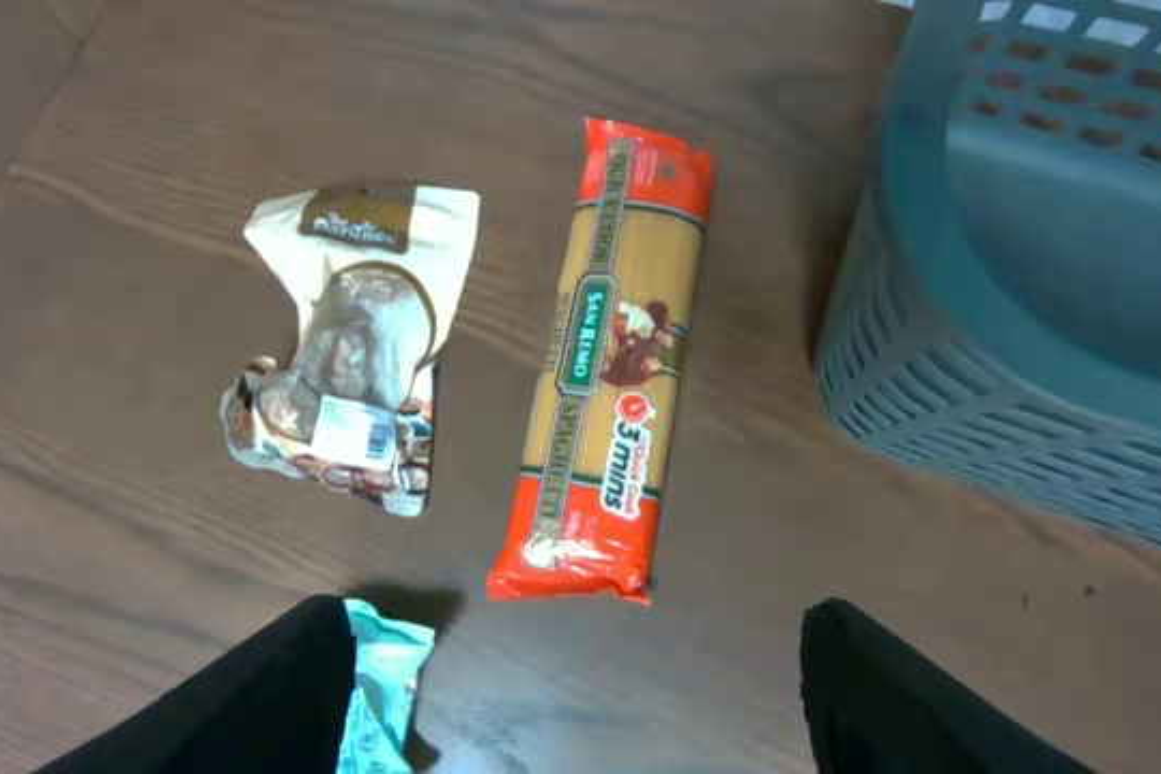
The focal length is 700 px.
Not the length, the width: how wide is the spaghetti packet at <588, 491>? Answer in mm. 83mm
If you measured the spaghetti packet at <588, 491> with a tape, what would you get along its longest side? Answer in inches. 12.0in
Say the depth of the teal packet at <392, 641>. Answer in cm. 38.8cm
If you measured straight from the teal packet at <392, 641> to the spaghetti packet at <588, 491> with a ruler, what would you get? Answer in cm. 13.8cm
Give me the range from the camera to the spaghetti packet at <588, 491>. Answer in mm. 412mm
